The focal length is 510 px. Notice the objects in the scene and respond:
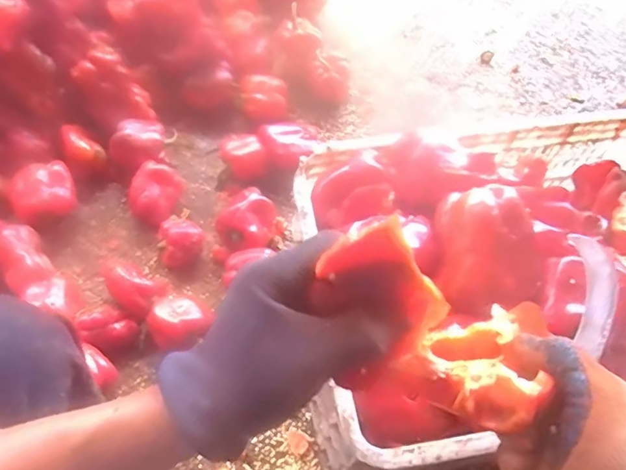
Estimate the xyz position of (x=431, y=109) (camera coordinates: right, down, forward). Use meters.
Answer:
(0.234, -0.248, 0.998)

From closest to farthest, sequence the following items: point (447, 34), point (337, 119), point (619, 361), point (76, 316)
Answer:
point (619, 361), point (76, 316), point (337, 119), point (447, 34)

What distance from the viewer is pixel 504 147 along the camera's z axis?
0.64 meters

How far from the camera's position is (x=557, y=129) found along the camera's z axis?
2.087 ft

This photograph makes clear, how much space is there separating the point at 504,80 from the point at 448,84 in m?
0.12

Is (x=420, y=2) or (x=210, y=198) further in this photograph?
(x=420, y=2)

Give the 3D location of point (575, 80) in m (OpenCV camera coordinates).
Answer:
(0.552, -0.325, 1.068)

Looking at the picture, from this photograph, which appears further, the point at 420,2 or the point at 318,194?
the point at 420,2

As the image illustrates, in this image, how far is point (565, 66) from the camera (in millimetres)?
1095

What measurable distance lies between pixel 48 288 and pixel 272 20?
2.278 ft

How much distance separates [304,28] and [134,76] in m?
0.33

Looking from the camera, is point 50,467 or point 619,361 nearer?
point 50,467

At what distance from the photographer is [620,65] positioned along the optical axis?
110.9 cm

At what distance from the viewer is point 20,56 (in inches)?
34.18

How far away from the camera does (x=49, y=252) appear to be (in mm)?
804

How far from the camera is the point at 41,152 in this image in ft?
2.96

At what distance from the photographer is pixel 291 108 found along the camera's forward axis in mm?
930

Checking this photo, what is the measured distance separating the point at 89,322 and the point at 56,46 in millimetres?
517

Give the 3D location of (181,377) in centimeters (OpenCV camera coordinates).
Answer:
(-6.9, 7.5, 26.7)

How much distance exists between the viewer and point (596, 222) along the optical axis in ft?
2.08

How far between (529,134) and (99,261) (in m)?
0.66

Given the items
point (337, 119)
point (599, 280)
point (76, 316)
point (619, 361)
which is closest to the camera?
point (599, 280)

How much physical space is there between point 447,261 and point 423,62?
71.1cm
